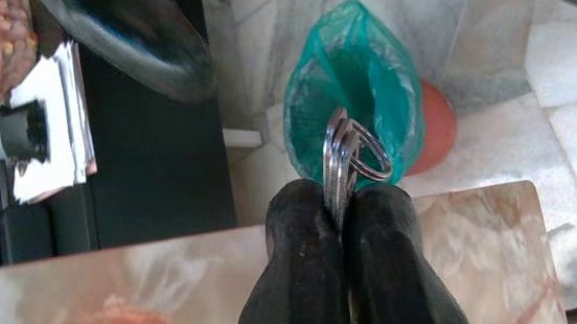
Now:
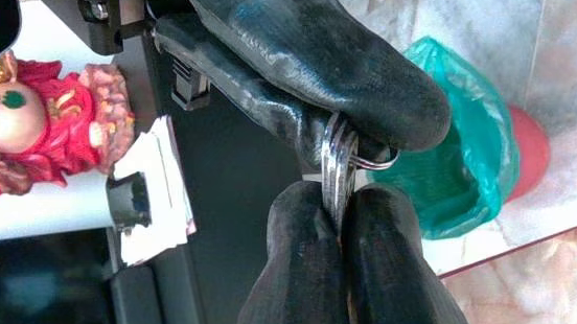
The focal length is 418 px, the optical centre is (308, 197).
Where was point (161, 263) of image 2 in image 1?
[58, 205]
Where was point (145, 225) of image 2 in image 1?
[42, 160]
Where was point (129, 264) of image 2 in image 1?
[21, 202]
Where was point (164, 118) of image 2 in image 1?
[70, 43]
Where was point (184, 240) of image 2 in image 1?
[83, 180]
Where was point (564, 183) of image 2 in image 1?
[464, 162]
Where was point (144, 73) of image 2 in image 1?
out of view
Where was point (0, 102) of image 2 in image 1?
out of view
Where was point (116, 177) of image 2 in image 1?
[12, 105]
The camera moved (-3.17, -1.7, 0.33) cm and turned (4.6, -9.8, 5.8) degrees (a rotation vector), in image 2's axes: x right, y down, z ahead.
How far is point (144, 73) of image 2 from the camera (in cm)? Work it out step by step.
Same point in image 1: out of view, so can't triangulate
Estimated depth ≈ 86.5 cm
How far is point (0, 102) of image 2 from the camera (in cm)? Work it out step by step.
Same point in image 1: out of view, so can't triangulate
Estimated depth ≈ 84.9 cm
